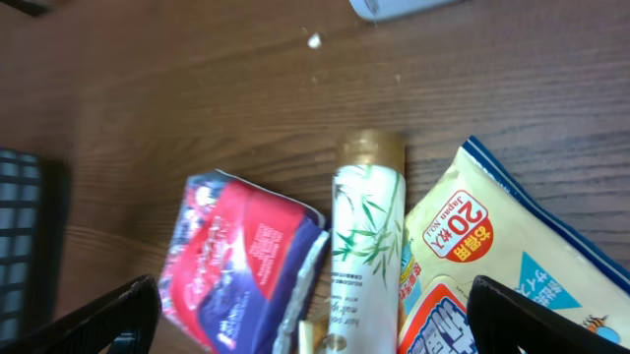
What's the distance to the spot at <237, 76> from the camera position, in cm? 33.3 centimeters.
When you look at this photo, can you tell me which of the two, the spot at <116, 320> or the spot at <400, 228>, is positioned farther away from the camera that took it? The spot at <400, 228>.
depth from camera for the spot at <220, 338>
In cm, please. 22.8 centimeters.
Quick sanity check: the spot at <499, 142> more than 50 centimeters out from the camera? No.
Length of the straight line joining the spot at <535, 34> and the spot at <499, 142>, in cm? 7.3 centimeters.
